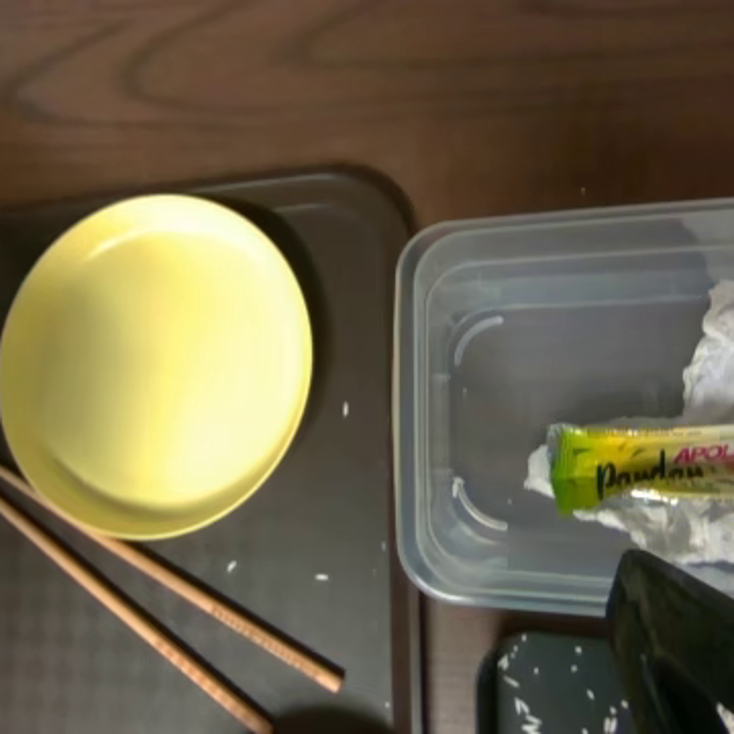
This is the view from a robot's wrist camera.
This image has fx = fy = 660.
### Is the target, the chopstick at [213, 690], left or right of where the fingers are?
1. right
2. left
2

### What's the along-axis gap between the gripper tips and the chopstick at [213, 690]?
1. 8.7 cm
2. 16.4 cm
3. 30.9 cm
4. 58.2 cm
2

